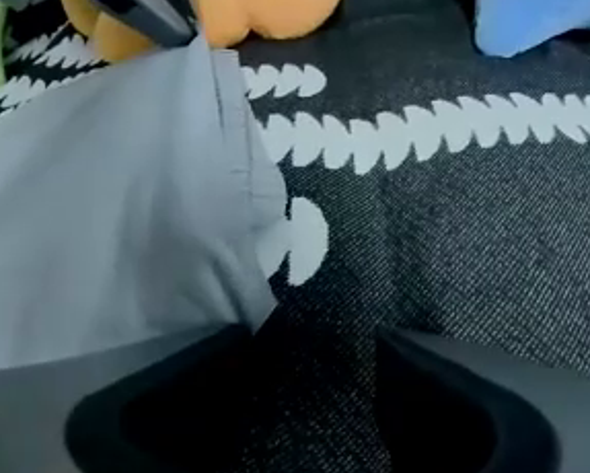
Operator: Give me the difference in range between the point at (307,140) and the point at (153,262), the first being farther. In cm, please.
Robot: 5.7 cm
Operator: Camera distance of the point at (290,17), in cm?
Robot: 23.7 cm
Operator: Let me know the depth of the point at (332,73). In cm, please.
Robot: 21.7 cm
